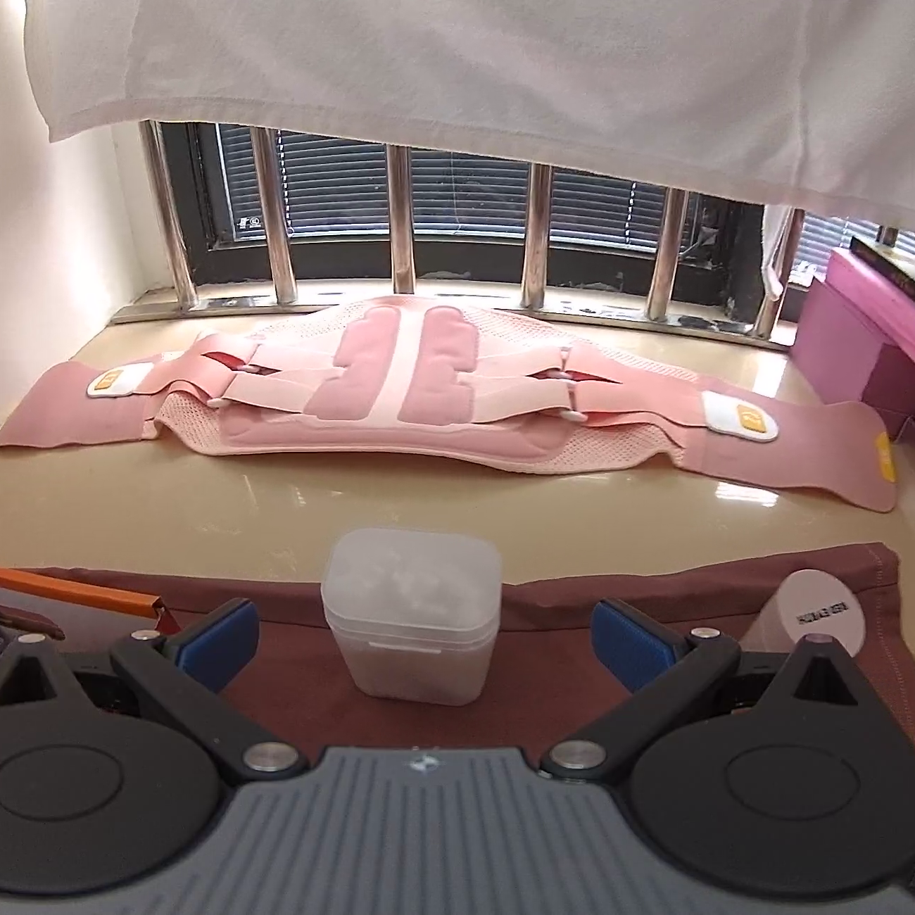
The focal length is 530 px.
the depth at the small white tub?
approx. 18.1 centimetres

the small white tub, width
approx. 6.2 centimetres

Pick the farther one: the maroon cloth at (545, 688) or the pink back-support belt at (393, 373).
the pink back-support belt

